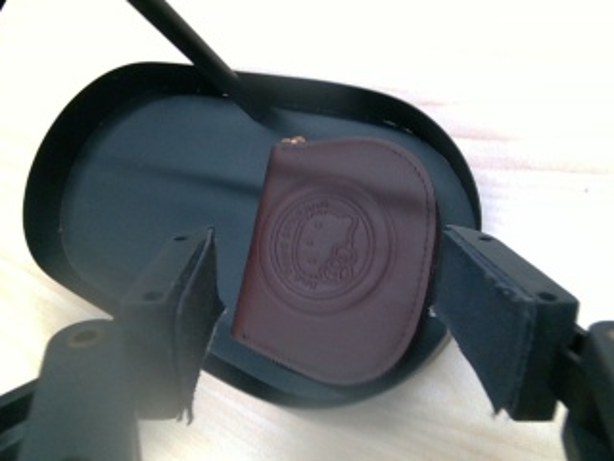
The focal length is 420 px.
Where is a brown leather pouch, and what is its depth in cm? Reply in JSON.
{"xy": [340, 254], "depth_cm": 18.1}
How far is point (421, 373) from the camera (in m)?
0.182
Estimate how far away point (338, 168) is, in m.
0.188
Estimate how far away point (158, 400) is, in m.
0.075
